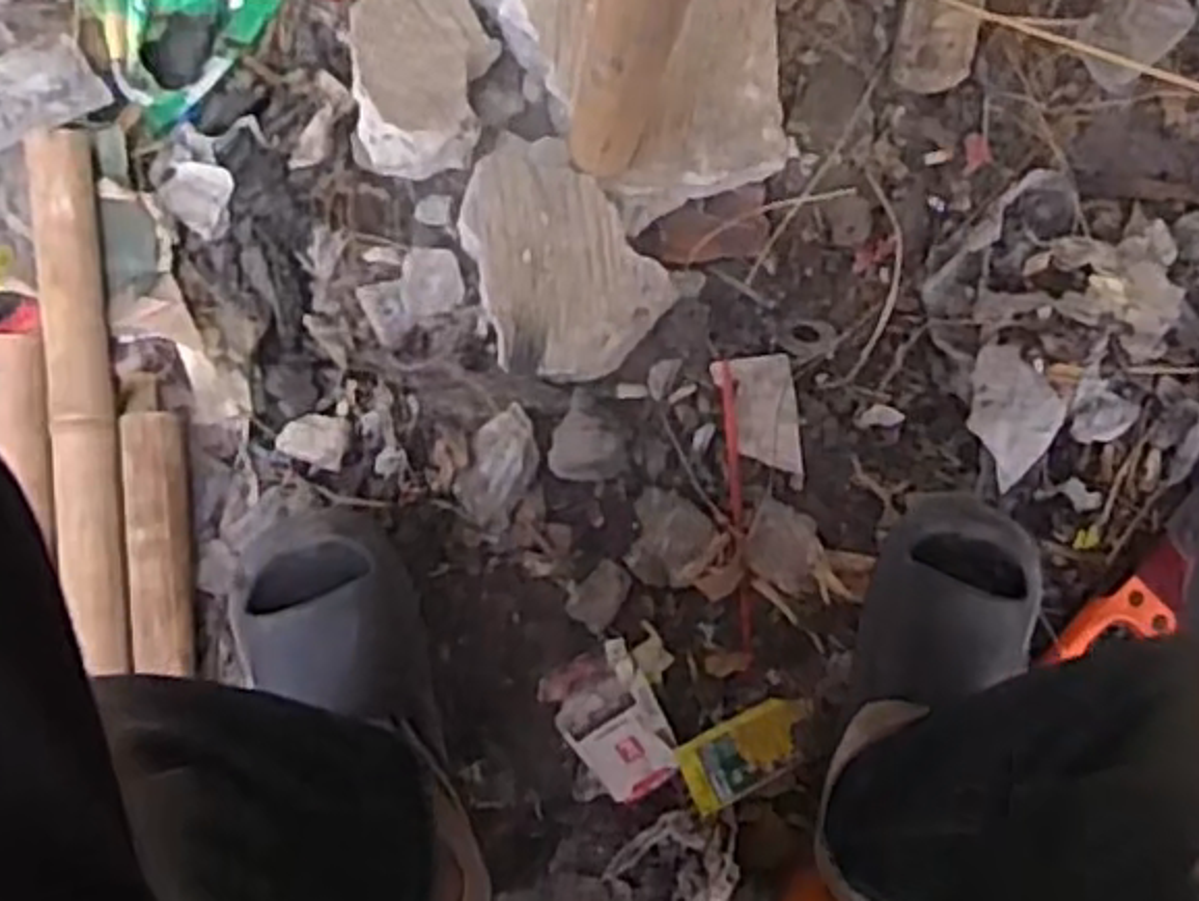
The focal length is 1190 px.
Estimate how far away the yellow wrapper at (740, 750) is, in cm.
86.6
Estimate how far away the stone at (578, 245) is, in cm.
83.1
